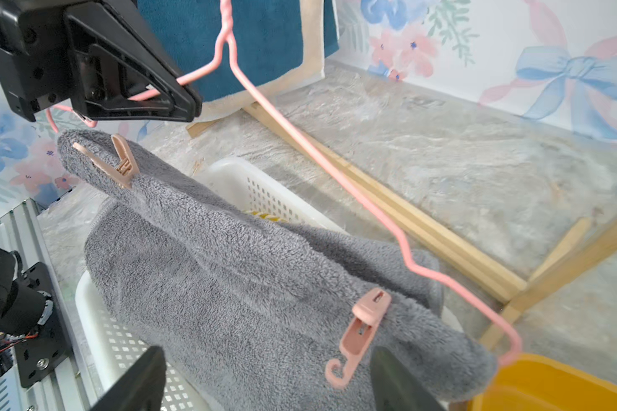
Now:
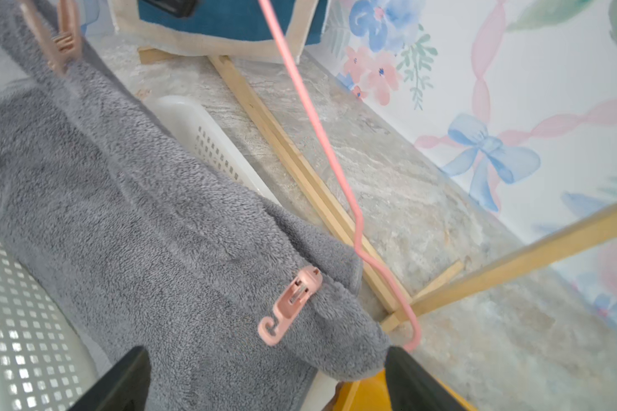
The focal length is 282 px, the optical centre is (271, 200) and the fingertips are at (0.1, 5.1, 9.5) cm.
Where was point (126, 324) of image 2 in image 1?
[228, 377]
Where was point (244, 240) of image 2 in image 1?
[301, 281]
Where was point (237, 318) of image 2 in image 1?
[323, 352]
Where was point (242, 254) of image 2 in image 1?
[306, 292]
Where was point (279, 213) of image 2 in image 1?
[335, 240]
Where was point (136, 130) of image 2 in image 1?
[188, 215]
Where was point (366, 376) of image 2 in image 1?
[471, 394]
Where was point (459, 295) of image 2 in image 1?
[592, 262]
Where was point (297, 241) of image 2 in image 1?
[360, 261]
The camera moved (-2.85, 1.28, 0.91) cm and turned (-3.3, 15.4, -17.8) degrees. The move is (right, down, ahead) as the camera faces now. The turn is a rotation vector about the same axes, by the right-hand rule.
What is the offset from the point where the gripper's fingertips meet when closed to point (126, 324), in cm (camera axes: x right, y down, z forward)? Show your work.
Match in image 1: (228, 377)
Lens distortion: small, but non-square pixels can throw off triangulation
Estimated depth ≈ 22.4 cm
Right of the camera ≈ -11.5 cm
Down from the camera ≈ 9.2 cm
From the fingertips = (right, down, depth) - fingertips = (-11.5, 9.2, 22.4) - (0.1, 5.1, 9.5) = (-11.6, 4.1, 12.9) cm
Between the fingers? no
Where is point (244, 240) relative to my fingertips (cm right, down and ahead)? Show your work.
Match in image 1: (301, 281)
Lens distortion: small
Corrected for the turn = (301, 281) rotated by (3.3, -15.4, 17.8) degrees = (202, 259)
Disparity in x = 202 - 244 = -42 px
Pixels from centre = 202 - 271 = -69 px
Depth = (focal length · move right - pixels from centre · move ahead) / disparity = (282 · (-2.85) - (-69) · 0.91) / (-42) = (-803.7 - (-62.79)) / (-42) = -740.91 / (-42) = 17.6 cm
Right of the camera ≈ -1.7 cm
Down from the camera ≈ 2.3 cm
From the fingertips = (right, down, depth) - fingertips = (-1.7, 2.3, 17.6) - (0.1, 5.1, 9.5) = (-1.8, -2.8, 8.1) cm
Between the fingers? no
